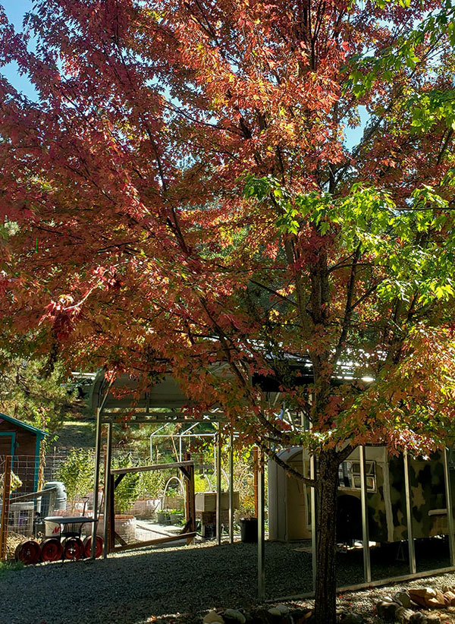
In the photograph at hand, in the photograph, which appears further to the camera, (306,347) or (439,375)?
(306,347)

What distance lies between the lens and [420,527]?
8.39 metres

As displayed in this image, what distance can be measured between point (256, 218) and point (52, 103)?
2.72 metres

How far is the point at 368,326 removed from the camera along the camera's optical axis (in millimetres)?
6086

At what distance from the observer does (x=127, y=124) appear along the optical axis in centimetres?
498

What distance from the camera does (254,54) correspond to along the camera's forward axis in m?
5.06

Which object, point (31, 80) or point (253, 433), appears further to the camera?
point (253, 433)

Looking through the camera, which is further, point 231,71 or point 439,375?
point 231,71

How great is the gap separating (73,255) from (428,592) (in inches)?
213

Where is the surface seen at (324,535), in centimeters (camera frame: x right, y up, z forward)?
(98, -227, 582)

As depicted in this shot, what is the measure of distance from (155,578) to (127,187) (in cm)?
588

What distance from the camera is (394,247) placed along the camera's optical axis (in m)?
4.86

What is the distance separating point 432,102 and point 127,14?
8.78 ft

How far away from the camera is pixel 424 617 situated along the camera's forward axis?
5672mm

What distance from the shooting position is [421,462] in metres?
8.62

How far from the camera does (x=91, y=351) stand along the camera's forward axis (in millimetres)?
5238

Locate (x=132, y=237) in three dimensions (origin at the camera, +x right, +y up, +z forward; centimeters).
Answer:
(-73, 57, 438)

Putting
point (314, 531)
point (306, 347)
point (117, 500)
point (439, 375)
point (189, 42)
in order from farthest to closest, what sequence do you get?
point (117, 500), point (314, 531), point (306, 347), point (189, 42), point (439, 375)

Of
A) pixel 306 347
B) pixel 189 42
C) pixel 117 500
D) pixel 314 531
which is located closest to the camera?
pixel 189 42

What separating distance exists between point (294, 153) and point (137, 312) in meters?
2.35

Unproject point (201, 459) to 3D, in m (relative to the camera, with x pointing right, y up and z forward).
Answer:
(-0.74, -4.17, 16.17)

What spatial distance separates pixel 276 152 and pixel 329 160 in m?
0.59

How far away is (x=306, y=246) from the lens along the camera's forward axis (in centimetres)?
566
